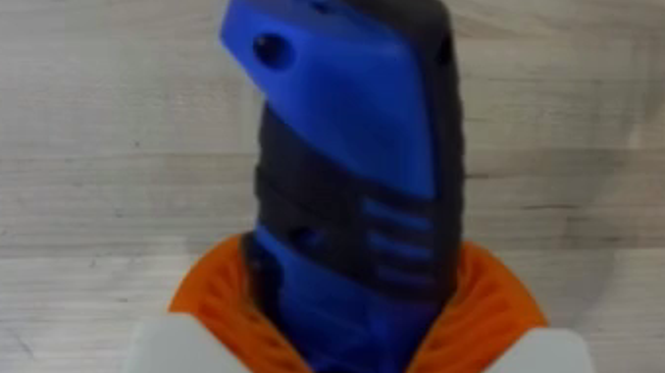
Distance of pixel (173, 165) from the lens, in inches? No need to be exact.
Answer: about 12 inches
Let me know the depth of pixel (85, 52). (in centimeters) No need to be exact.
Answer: about 28 centimeters
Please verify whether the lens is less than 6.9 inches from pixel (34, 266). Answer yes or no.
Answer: no
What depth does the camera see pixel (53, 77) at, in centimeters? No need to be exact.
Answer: about 28 centimeters
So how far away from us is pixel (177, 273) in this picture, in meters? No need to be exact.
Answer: about 0.31 meters
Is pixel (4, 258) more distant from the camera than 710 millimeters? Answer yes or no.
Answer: no
